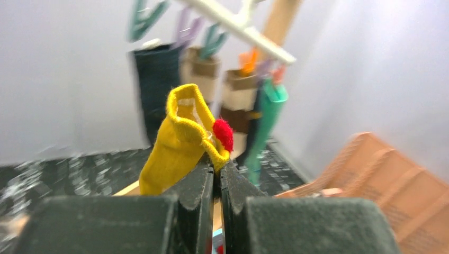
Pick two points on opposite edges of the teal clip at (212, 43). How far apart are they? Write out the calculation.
Actual size ≈ 2.5 cm
Endpoints: (205, 39), (220, 47)
Size in pixels = √((220 - 205)² + (47 - 39)²) = 17 px
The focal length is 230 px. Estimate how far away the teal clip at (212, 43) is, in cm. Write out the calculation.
Distance = focal length × actual size / size in pixels = 230 × 2.5 / 17 = 33.8 cm
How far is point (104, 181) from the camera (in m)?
0.62
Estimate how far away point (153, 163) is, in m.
0.16
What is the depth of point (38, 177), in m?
0.57
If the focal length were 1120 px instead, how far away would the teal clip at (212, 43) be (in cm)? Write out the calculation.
Distance = focal length × actual size / size in pixels = 1120 × 2.5 / 17 = 164.7 cm
